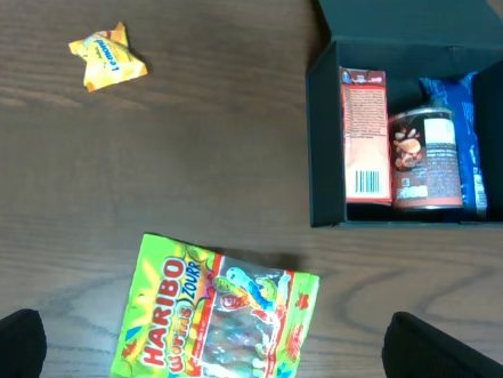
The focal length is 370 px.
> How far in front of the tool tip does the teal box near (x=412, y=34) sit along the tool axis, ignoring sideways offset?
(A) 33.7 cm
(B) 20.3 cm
A
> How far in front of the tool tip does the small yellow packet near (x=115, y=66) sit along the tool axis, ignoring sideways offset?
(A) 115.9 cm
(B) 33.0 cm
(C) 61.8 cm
B
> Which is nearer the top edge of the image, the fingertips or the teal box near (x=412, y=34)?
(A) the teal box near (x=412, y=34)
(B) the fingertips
A
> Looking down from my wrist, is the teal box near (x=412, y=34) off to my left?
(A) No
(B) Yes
A
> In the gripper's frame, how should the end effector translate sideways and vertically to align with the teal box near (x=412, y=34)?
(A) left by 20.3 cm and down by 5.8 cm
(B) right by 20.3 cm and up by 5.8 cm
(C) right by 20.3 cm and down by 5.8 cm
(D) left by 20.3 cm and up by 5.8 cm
B
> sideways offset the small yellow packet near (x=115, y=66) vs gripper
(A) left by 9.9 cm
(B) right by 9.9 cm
A
